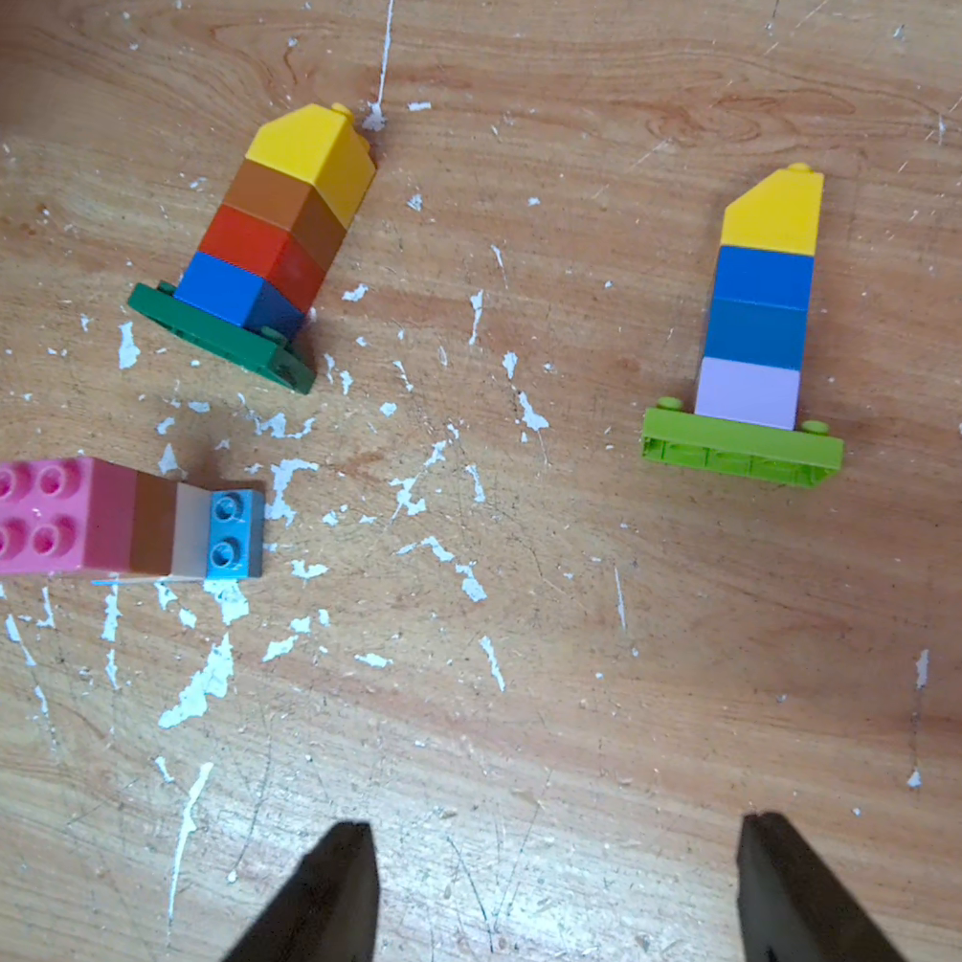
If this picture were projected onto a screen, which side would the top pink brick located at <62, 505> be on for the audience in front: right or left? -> left
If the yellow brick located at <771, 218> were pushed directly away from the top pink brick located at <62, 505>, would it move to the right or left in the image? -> right
